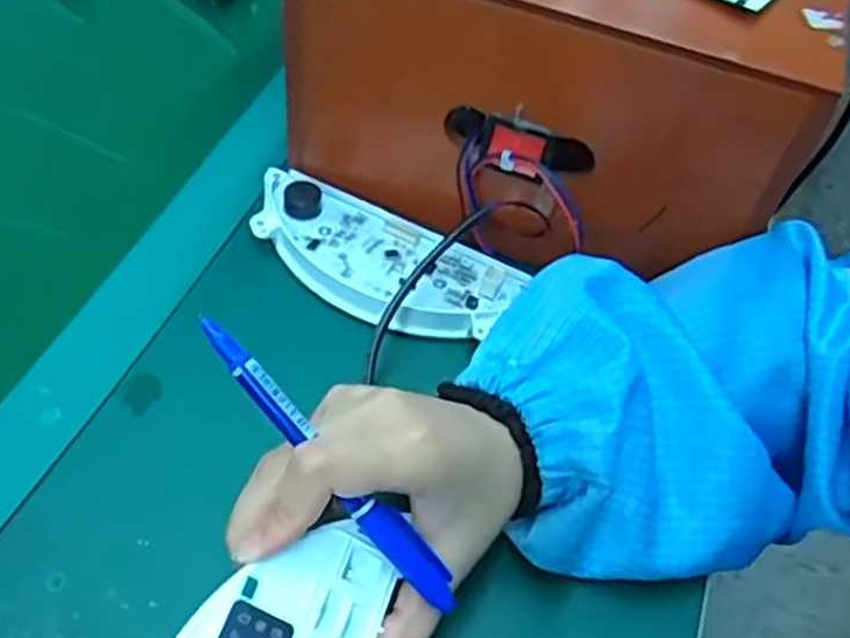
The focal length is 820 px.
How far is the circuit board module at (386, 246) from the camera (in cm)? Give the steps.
Edges: (255, 214), (497, 319)
Physical size ≈ 14.5 cm
Size in the image = √((497 − 255)² + (319 − 214)²) = 264 px
Distance from the camera = focal length × physical size / size in the image = 820 × 14.5 / 264 = 45.0 cm
